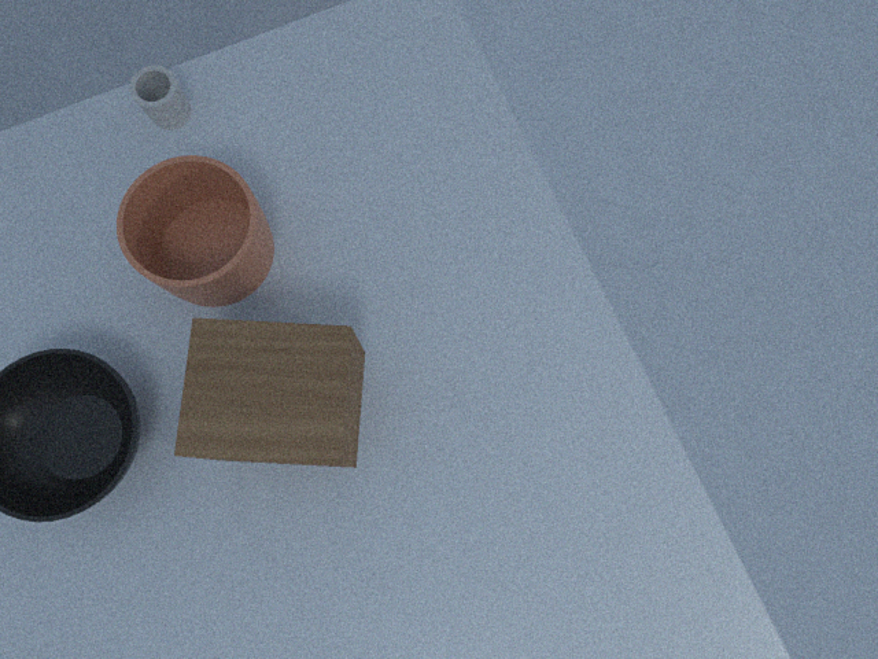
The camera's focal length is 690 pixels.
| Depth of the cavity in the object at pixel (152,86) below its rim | 30 mm |
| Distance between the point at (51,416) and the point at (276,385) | 181 mm |
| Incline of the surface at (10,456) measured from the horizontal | 53° |
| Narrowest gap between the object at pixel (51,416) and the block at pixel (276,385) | 39 mm |
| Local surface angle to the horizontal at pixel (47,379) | 55° |
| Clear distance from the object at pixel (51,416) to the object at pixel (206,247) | 56 mm |
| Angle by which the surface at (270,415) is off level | 0° |
